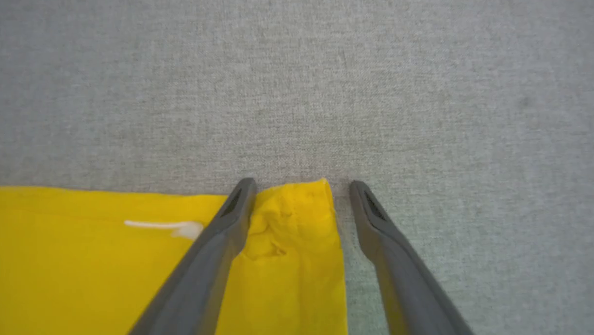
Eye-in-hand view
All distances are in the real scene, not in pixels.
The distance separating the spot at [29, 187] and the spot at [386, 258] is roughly 14.8 cm.
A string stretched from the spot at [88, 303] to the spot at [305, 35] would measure 15.0 cm.
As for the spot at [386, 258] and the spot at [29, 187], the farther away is the spot at [29, 187].
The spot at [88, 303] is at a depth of 9.4 cm.
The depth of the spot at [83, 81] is 11.0 cm.
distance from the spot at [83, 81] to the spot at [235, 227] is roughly 10.6 cm
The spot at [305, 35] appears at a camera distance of 11.3 cm.
